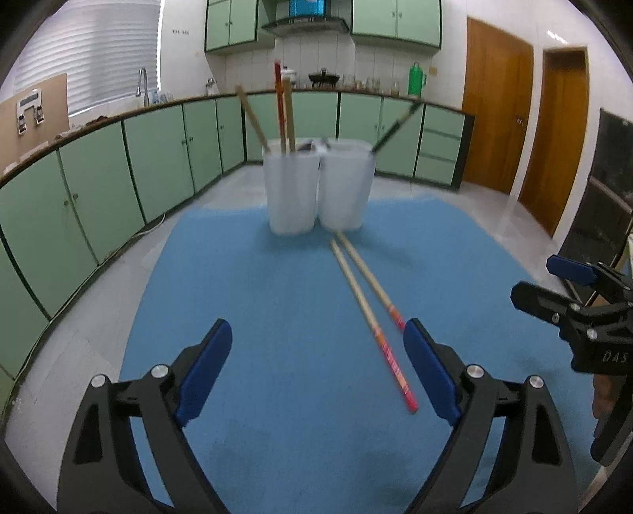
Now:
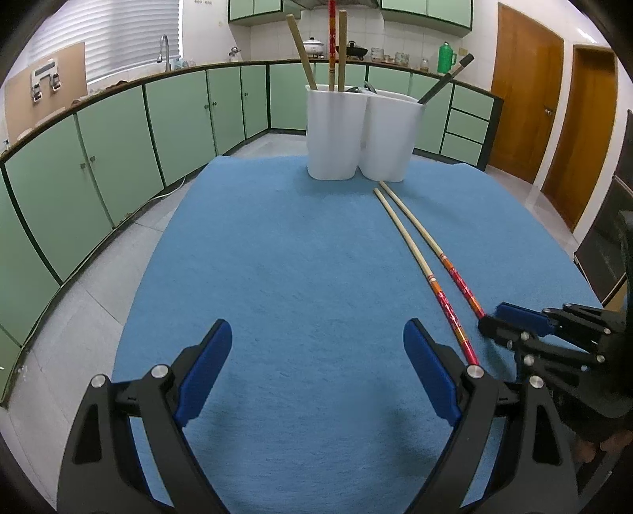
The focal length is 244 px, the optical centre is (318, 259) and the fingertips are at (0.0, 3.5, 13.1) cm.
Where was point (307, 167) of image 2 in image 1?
[269, 222]
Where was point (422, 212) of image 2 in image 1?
[376, 261]
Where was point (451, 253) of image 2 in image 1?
[400, 301]
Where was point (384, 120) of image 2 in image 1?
[338, 176]
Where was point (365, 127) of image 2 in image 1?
[320, 183]
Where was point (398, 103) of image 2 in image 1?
[349, 160]
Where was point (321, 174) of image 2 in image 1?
[281, 229]
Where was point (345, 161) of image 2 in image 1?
[302, 217]
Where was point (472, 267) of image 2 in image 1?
[421, 313]
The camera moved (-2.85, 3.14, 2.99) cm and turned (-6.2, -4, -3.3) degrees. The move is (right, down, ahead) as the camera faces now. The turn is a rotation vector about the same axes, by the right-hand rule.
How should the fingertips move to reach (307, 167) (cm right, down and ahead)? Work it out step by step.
Same point in image 1: (269, 222)
Lens distortion: too large to triangulate
Depth by eye ≈ 31.5 cm
Right of the camera ≈ -1.4 cm
Down from the camera ≈ -12.5 cm
Offset = (right, down, depth) − fingertips = (-1.4, -12.5, 31.5) − (0.0, 3.5, 13.1) = (-1.4, -16.0, 18.4) cm
Between the fingers? no
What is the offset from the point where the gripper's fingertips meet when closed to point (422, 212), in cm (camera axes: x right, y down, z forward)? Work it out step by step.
Same point in image 1: (376, 261)
Lens distortion: too large to triangulate
Depth by eye ≈ 26.8 cm
Right of the camera ≈ 12.4 cm
Down from the camera ≈ -5.6 cm
Offset = (right, down, depth) − fingertips = (12.4, -5.6, 26.8) − (0.0, 3.5, 13.1) = (12.4, -9.1, 13.7) cm
Between the fingers? no
